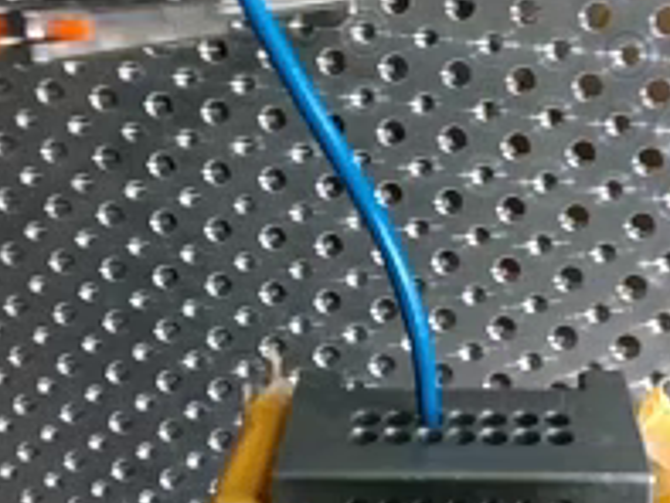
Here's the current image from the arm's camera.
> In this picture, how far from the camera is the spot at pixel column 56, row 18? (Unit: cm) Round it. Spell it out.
Seventeen centimetres
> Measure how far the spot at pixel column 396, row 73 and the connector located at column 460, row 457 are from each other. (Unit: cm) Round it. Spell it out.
Twenty-two centimetres
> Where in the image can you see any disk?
Not in the image
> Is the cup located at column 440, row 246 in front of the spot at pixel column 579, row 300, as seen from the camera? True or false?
Not found
